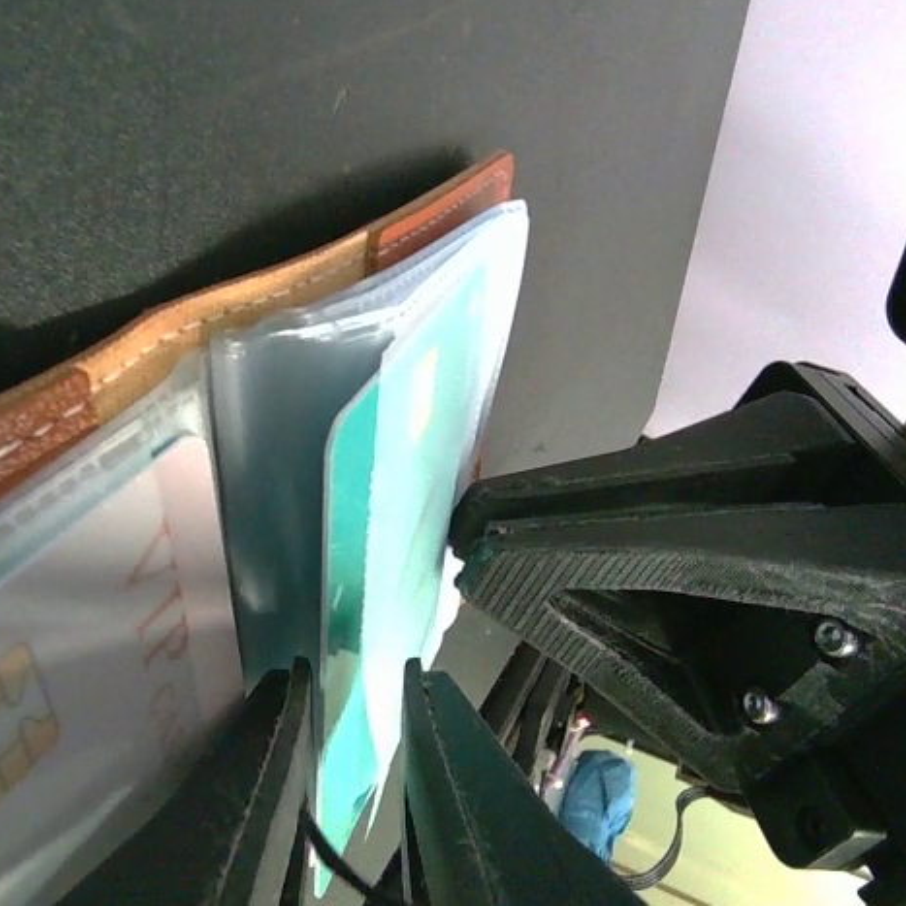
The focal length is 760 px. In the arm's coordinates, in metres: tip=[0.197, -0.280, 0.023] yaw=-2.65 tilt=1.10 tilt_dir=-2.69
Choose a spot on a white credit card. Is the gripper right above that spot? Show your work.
White credit card: pixel (51, 711)
Spot straight below the gripper: (324, 696)
Offset right in the image ~ -0.034 m
Offset up in the image ~ 0.026 m
Image right, in the arm's axes = (cos(yaw), sin(yaw)) = (cos(-2.65), sin(-2.65)) = (-0.882, -0.472)
Image up, in the arm's axes = (-sin(yaw), cos(yaw)) = (0.472, -0.882)
Move = offset right * image right + offset up * image up = -0.034 * (-0.882, -0.472) + 0.026 * (0.472, -0.882) = (0.042, -0.007) m
Target = tip + move = (0.197, -0.280) + (0.042, -0.007) = (0.239, -0.287) m
Distance to move = sqrt(0.042**2 + (-0.007)**2) = 0.043 m
Lined up (within 0.02 m)? 0.043 >= 0.02, so no
